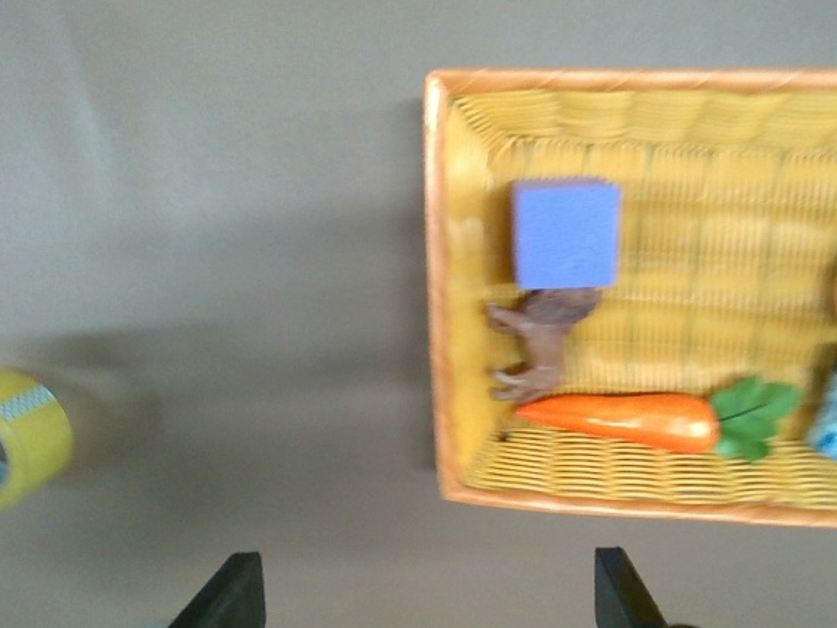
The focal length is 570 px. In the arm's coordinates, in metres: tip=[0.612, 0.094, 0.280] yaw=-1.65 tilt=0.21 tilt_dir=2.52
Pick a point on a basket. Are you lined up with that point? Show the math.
Basket: at (759, 175)
Going straight down, the gripper lands at: (488, 330)
Gap right in the image: about 0.184 m
Gap up in the image: about 0.108 m
Image right, in the arm's axes = (cos(yaw), sin(yaw)) = (cos(-1.65), sin(-1.65)) = (-0.079, -0.997)
Image up, in the arm's axes = (-sin(yaw), cos(yaw)) = (0.997, -0.079)
Move = gap right * image right + gap up * image up = 0.184 * (-0.079, -0.997) + 0.108 * (0.997, -0.079) = (0.093, -0.192) m
Target = tip + move = (0.612, 0.094) + (0.093, -0.192) = (0.705, -0.098) m
Length of the move = sqrt(0.093^2 + (-0.192)^2) = 0.213 m
Lined up (within 0.02 m)? 0.213 >= 0.02, so no
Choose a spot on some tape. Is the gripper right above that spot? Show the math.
Tape: at (37, 440)
Going straight down, the gripper lands at: (488, 330)
Gap right in the image: about -0.364 m
Gap up in the image: about -0.091 m
Image right, in the arm's axes = (cos(yaw), sin(yaw)) = (cos(-1.65), sin(-1.65)) = (-0.079, -0.997)
Image up, in the arm's axes = (-sin(yaw), cos(yaw)) = (0.997, -0.079)
Move = gap right * image right + gap up * image up = -0.364 * (-0.079, -0.997) + (-0.091) * (0.997, -0.079) = (-0.062, 0.370) m
Target = tip + move = (0.612, 0.094) + (-0.062, 0.370) = (0.550, 0.464) m
Length of the move = sqrt((-0.062)^2 + 0.370^2) = 0.375 m
Lined up (within 0.02 m)? 0.375 >= 0.02, so no
